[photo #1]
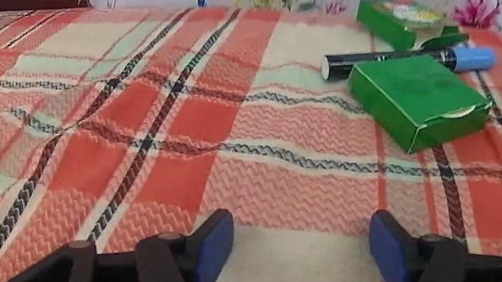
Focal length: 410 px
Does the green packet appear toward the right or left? right
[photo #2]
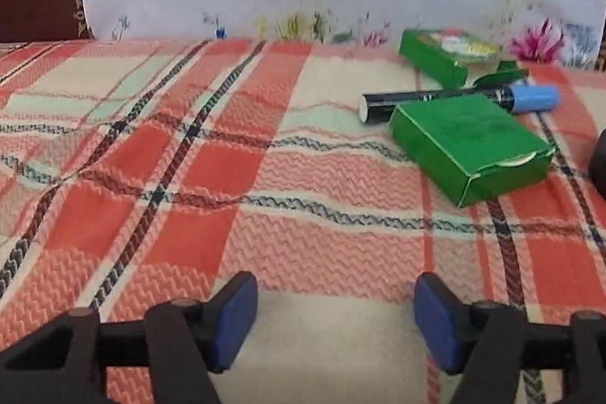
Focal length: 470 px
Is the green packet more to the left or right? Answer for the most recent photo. right
